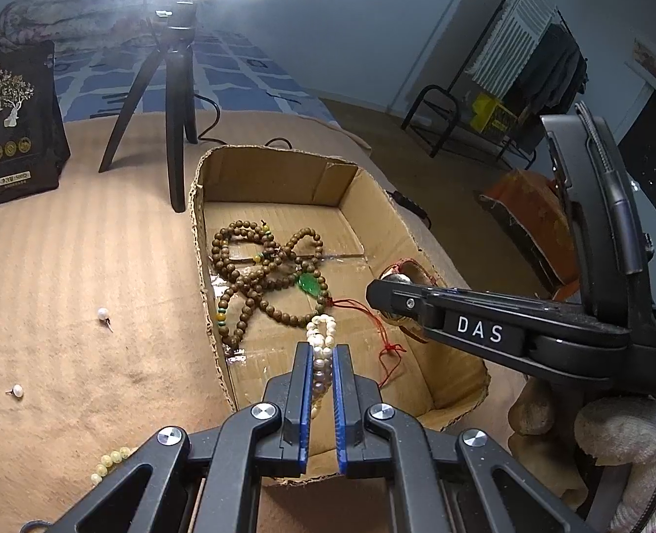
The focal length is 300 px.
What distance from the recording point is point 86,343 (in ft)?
0.51

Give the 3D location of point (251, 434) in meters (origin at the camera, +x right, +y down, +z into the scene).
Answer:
(-0.020, 0.043, 0.068)

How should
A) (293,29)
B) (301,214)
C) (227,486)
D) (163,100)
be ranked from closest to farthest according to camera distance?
(227,486) → (301,214) → (163,100) → (293,29)

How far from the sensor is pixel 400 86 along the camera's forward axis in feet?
5.80

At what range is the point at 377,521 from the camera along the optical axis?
0.15m

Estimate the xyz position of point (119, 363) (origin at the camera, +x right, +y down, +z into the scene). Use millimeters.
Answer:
(-140, 64, 160)

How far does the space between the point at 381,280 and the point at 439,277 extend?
83mm

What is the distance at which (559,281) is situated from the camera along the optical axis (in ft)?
3.86

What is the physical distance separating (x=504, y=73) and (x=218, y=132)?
6.407 ft

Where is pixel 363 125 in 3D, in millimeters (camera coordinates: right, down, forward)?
(200, -791, 1564)

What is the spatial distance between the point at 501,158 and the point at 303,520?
3.36m

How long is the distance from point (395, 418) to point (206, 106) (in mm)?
541

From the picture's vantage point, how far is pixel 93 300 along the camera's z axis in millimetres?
177

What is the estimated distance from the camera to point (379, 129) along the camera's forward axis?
1.62 metres

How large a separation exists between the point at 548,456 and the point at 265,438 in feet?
0.42

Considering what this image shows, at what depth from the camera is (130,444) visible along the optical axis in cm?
13.1

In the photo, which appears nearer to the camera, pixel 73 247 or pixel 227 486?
pixel 227 486

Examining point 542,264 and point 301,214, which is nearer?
point 301,214

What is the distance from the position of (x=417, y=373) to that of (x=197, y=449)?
0.21 m

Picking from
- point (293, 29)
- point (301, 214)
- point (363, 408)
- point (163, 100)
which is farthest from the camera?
point (293, 29)

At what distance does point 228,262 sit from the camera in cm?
23.0

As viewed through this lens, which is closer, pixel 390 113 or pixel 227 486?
pixel 227 486

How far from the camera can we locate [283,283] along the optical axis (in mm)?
247
